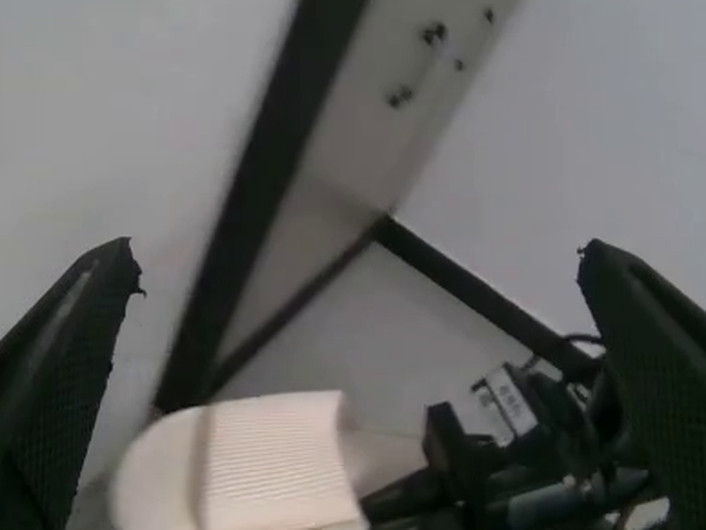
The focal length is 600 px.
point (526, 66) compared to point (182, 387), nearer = point (182, 387)
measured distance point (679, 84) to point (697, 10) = 10.9 cm
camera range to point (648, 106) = 99.3 cm
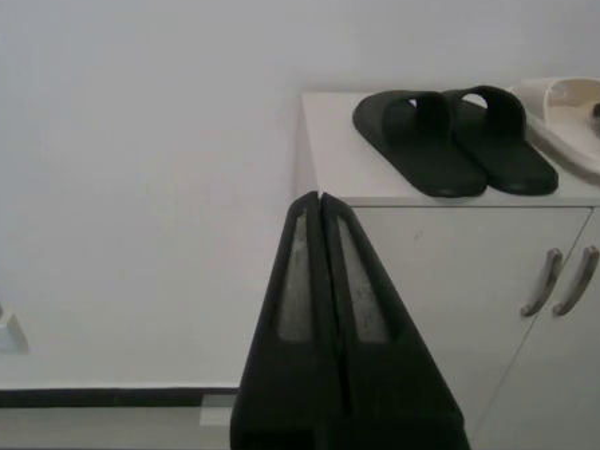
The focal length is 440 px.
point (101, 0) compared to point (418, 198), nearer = point (418, 198)
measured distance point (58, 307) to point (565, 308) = 79.6 cm
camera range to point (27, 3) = 50.9 cm
